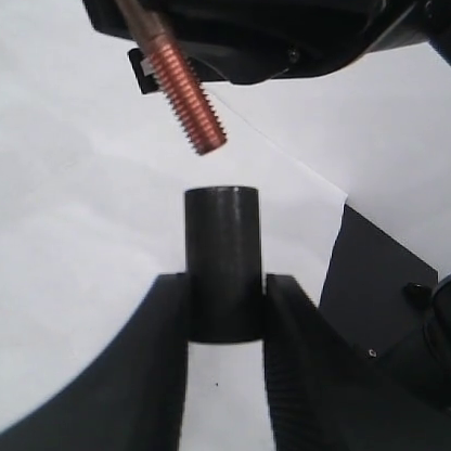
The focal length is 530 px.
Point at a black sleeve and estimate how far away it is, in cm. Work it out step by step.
Location: (221, 249)
Endpoints: (222, 187), (225, 343)
Size in the image = sqrt((225 - 222)^2 + (343 - 187)^2) = 156 px
Real size: about 3.4 cm
Distance = focal length * real size / size in the image = 530 * 3.4 / 156 = 11.6 cm
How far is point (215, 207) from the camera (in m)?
0.12
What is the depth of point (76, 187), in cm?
52.1
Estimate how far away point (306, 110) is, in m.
0.78
